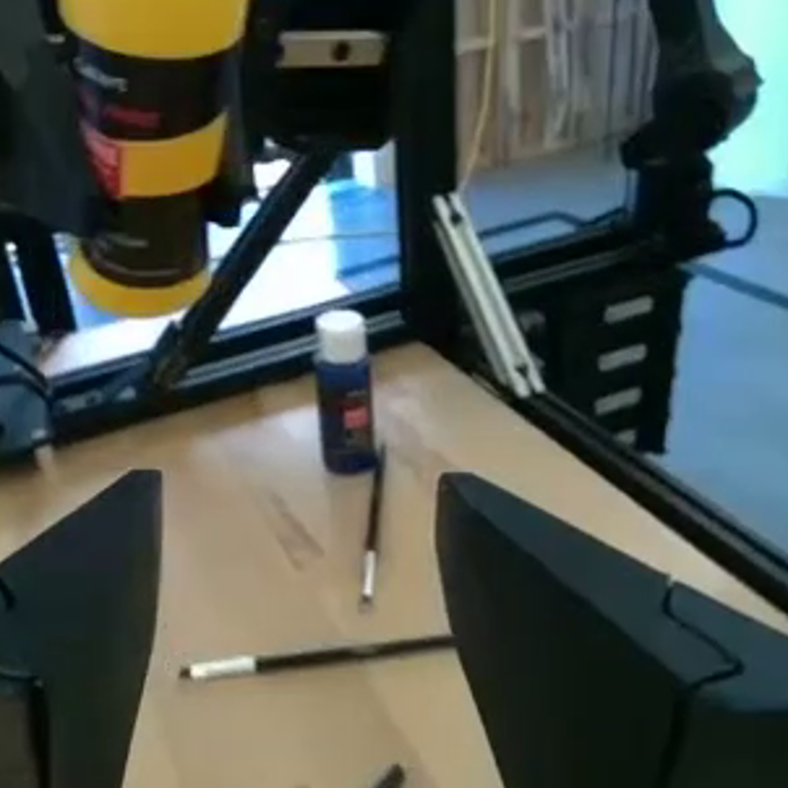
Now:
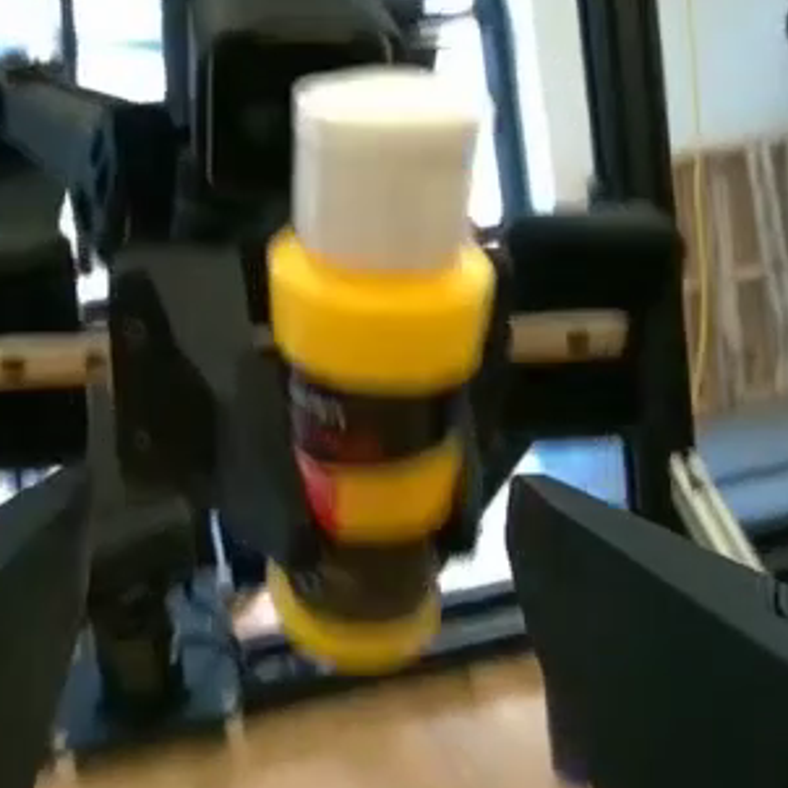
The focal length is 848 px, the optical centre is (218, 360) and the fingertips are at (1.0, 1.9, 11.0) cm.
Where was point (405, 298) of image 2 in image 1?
out of view
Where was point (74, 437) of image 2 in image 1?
out of view
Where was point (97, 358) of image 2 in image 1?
out of view
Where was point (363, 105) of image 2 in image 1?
out of view
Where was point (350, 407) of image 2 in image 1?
[131, 79]
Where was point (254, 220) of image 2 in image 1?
out of view
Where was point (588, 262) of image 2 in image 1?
out of view
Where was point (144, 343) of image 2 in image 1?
out of view
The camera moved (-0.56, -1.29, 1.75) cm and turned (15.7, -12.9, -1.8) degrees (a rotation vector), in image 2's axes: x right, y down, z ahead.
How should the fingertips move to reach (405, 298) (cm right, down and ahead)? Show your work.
In image 1: out of view, so can't triangulate
Estimated depth ≈ 11.5 cm
Right of the camera = (x − centre x) × depth / focal length = (405 − 218) × 11.5 / 848 = 2.5 cm
Down from the camera = (y − centre y) × depth / focal length = (298 − 360) × 11.5 / 848 = -0.8 cm
Offset = (right, down, depth) − fingertips = (2.5, -0.8, 11.5) − (1.0, 1.9, 11.0) = (1.5, -2.7, 0.5) cm
If I closed now, would that point be between the fingertips? no
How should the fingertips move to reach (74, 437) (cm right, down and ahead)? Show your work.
In image 1: out of view, so can't triangulate
Estimated depth ≈ 21.8 cm
Right of the camera = (x − centre x) × depth / focal length = (74 − 218) × 21.8 / 848 = -3.7 cm
Down from the camera = (y − centre y) × depth / focal length = (437 − 360) × 21.8 / 848 = 2.0 cm
Offset = (right, down, depth) − fingertips = (-3.7, 2.0, 21.8) − (1.0, 1.9, 11.0) = (-4.7, 0.1, 10.8) cm
If I closed now, would that point be between the fingertips? no
